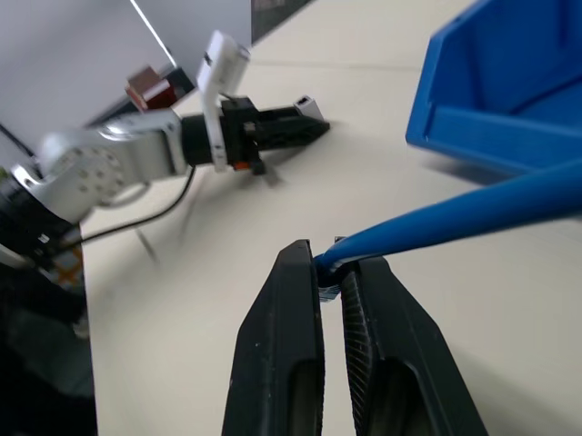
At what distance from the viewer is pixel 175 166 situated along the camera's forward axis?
328 mm

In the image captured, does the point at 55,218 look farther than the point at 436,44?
Yes

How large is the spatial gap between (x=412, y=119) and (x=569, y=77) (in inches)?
4.27

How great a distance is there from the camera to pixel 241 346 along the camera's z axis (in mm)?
65

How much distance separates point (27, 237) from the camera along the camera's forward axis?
0.284 m

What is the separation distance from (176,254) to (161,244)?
0.102 feet

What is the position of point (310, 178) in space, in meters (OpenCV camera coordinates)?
(0.019, -0.032, 0.287)

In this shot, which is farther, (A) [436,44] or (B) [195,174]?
(B) [195,174]

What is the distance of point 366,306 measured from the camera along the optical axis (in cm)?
6.8

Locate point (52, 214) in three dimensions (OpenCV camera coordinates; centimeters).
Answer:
(-18.9, -0.2, 28.5)

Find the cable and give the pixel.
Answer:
(474, 205)

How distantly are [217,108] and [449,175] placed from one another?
197 millimetres

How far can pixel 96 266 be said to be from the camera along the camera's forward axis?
0.360 metres

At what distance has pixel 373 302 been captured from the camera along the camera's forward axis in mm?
69

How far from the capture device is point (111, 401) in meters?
0.234

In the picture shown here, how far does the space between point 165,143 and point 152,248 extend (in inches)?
3.88

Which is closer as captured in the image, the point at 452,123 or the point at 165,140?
the point at 452,123

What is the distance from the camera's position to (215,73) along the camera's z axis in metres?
0.293
